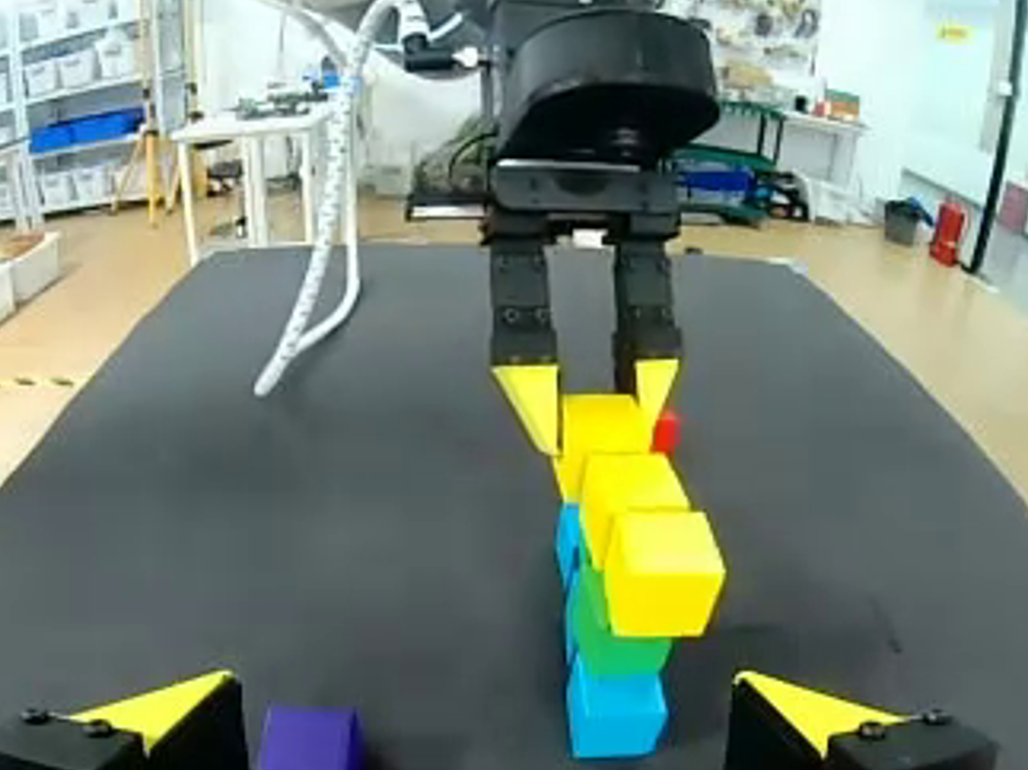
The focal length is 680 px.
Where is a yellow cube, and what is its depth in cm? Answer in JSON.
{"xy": [663, 574], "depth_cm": 19.2}
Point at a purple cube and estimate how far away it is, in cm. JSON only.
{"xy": [310, 765], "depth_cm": 19.1}
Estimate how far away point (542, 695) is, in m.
0.255
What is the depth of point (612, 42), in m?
0.177
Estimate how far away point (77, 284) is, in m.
2.685
